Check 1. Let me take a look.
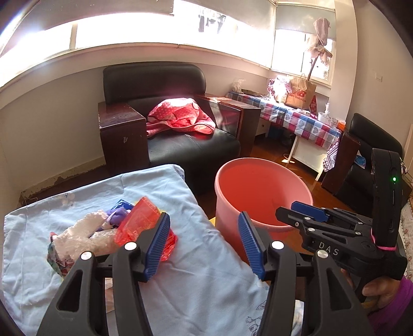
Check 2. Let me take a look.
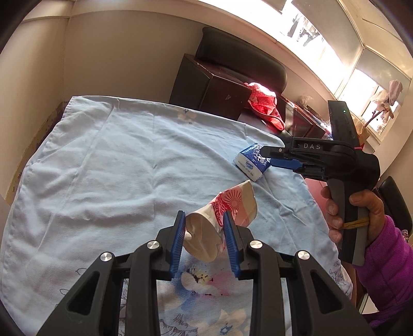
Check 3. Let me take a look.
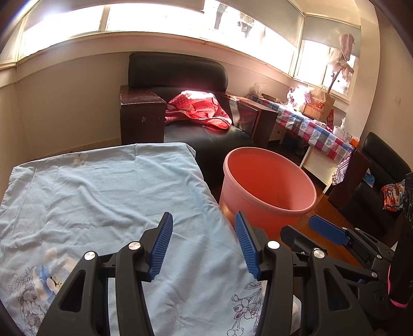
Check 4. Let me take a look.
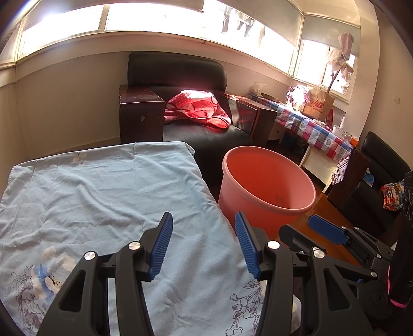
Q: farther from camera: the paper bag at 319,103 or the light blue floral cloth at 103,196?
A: the paper bag
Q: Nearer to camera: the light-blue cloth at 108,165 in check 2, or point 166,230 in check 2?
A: point 166,230 in check 2
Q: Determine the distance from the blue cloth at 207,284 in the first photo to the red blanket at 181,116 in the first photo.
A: 89.3 cm
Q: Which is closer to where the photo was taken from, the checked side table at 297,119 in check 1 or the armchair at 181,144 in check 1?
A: the armchair
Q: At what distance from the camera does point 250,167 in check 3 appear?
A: 41.9 cm
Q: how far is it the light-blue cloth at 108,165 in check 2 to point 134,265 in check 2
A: 16.1 cm
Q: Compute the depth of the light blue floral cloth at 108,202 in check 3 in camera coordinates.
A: 23.7 cm
